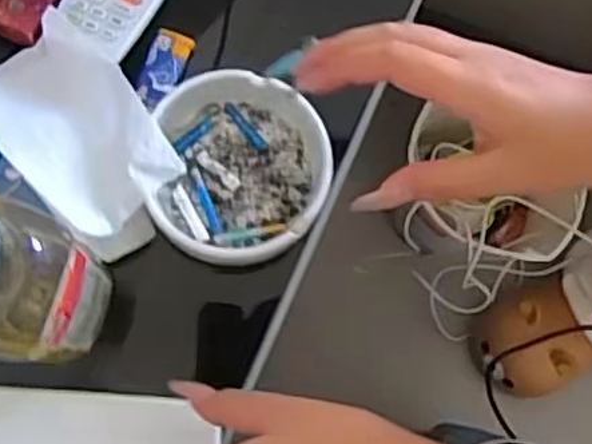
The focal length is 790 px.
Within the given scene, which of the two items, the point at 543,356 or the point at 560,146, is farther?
the point at 543,356

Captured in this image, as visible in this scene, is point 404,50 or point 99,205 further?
point 99,205

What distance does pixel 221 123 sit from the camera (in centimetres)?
45.0

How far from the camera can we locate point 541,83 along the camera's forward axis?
0.337 metres

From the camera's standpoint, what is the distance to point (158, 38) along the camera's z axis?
1.488 feet

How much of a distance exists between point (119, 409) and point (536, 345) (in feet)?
1.877

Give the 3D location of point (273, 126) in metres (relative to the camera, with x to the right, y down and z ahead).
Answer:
(-0.013, -0.055, 0.452)

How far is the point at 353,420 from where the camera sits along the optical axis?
0.317 metres

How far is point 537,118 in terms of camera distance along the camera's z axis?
33.6 centimetres

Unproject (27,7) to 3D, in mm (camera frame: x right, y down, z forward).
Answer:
(-153, -122, 436)

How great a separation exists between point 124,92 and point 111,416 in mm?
174

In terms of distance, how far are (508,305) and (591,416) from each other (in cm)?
16.5

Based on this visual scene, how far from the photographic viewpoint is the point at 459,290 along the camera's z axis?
83.2 cm

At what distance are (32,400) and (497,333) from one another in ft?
1.924

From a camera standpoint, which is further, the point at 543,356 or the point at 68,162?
the point at 543,356

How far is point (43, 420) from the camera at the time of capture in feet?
1.325

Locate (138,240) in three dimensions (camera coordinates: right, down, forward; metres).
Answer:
(-0.086, 0.010, 0.429)

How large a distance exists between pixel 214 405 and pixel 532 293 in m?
0.594

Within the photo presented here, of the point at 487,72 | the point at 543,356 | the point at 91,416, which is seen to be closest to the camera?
the point at 487,72

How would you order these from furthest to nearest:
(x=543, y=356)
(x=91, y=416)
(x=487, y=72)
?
(x=543, y=356), (x=91, y=416), (x=487, y=72)

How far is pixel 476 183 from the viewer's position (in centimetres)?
34.5

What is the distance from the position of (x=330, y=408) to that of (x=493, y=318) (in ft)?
1.934

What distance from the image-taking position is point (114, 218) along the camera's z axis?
415 millimetres
